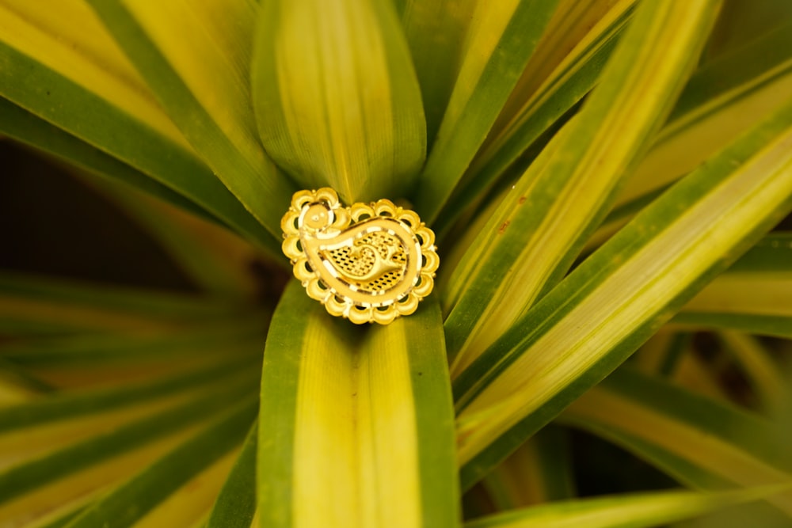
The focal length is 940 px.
Query: Could you tell me the width of the gold pendant at (x=359, y=255) (centimetres)? Digits only.
Result: 2.3
